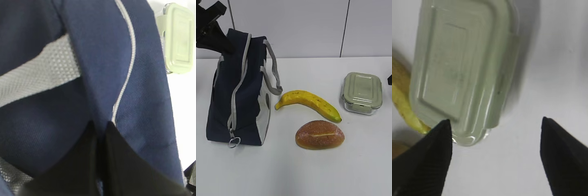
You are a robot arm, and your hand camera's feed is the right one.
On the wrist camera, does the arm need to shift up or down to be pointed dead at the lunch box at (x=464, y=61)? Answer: up
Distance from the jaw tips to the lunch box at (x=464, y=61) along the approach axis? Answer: 6.5cm
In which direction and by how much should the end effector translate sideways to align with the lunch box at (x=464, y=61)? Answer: left: 2.5cm
